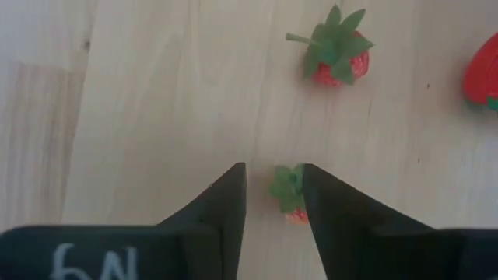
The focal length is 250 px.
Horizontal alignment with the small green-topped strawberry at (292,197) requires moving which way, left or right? right
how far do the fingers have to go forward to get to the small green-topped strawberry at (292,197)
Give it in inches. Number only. 0.6
